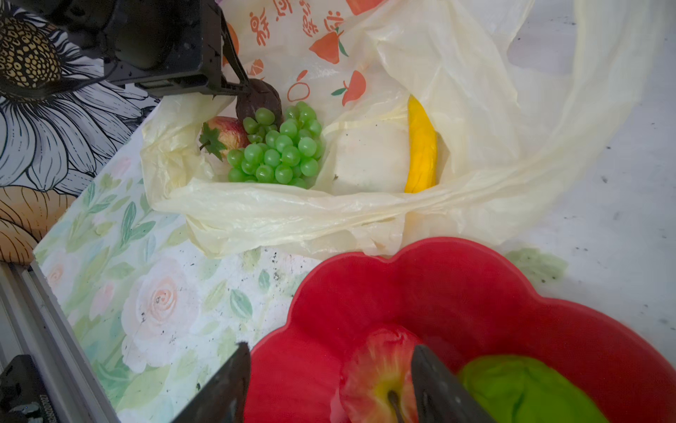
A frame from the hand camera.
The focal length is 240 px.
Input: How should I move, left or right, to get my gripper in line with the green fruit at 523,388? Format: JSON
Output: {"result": "right"}
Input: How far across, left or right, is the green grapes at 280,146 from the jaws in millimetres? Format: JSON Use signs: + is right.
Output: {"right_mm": -50}
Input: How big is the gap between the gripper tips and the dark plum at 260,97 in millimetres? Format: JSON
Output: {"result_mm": 279}
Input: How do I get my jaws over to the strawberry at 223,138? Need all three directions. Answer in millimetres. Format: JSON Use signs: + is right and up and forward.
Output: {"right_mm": -125, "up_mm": 46, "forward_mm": 235}
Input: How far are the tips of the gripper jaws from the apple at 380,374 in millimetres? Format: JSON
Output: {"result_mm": 54}
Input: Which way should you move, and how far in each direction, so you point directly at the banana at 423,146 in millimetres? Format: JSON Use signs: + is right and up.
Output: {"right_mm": 87, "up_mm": 49}
